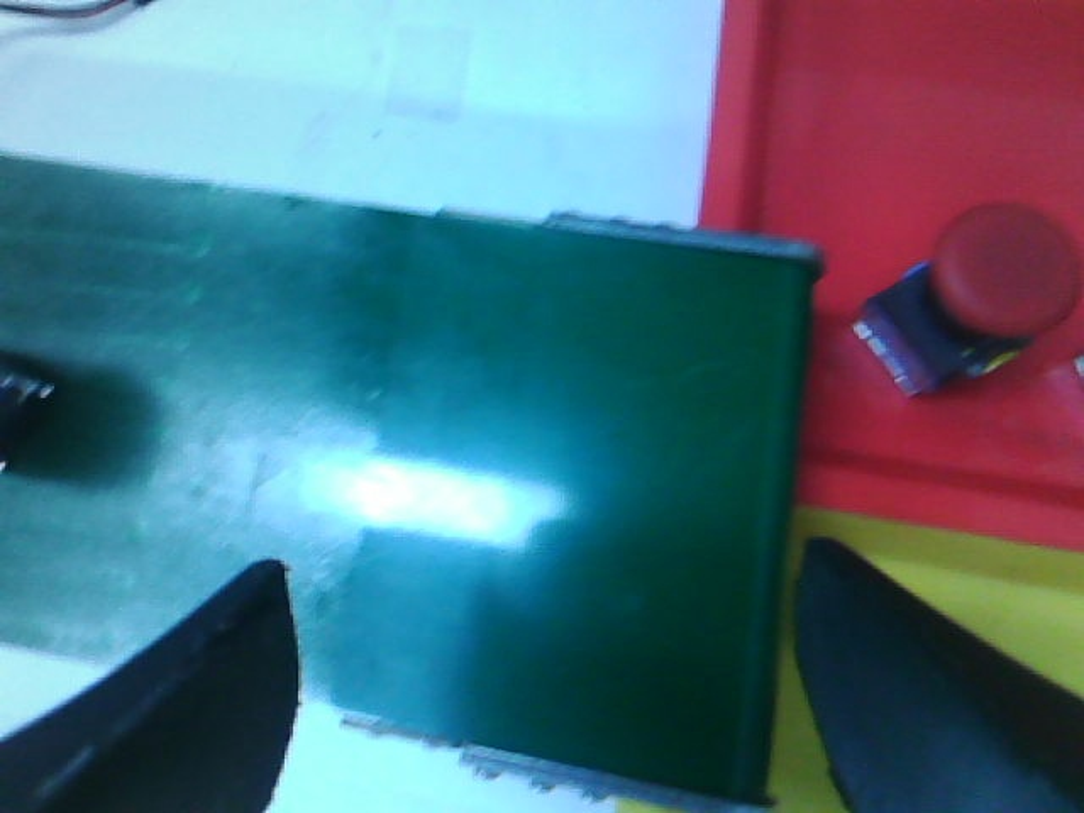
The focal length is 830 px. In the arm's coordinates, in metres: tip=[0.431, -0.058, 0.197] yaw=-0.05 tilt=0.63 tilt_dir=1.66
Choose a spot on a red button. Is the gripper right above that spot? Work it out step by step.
Red button: pixel (983, 297)
Going straight down, the gripper lands at: (592, 613)
Gap right in the picture ≈ 0.105 m
Gap up in the picture ≈ 0.075 m
Picture right, in the arm's axes = (cos(yaw), sin(yaw)) = (cos(-0.05), sin(-0.05)) = (0.999, -0.050)
Picture up, in the arm's axes = (-sin(yaw), cos(yaw)) = (0.050, 0.999)
Move = gap right × picture right + gap up × picture up = 0.105 × (0.999, -0.050) + 0.075 × (0.050, 0.999) = (0.109, 0.070) m
Goal = tip + move = (0.431, -0.058) + (0.109, 0.070) = (0.540, 0.012) m
Distance to move = √(0.109² + 0.070²) = 0.130 m
Lined up (within 0.02 m)? 0.130 ≥ 0.02, so no
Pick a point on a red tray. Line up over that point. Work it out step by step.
Red tray: pixel (881, 153)
Going straight down, the gripper lands at: (592, 613)
Gap right in the picture ≈ 0.111 m
Gap up in the picture ≈ 0.160 m
Picture right, in the arm's axes = (cos(yaw), sin(yaw)) = (cos(-0.05), sin(-0.05)) = (0.999, -0.050)
Picture up, in the arm's axes = (-sin(yaw), cos(yaw)) = (0.050, 0.999)
Move = gap right × picture right + gap up × picture up = 0.111 × (0.999, -0.050) + 0.160 × (0.050, 0.999) = (0.119, 0.154) m
Goal = tip + move = (0.431, -0.058) + (0.119, 0.154) = (0.550, 0.096) m
Distance to move = √(0.119² + 0.154²) = 0.195 m
Lined up before moving (within 0.02 m)? 0.195 ≥ 0.02, so no
